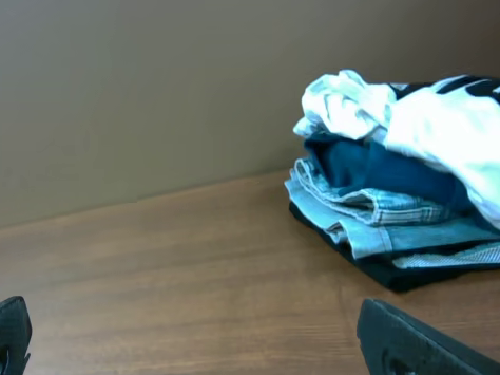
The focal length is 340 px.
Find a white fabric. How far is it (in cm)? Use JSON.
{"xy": [346, 104], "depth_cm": 37.3}
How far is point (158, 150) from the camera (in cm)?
62.4
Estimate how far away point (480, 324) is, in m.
0.268
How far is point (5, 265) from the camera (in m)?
0.571
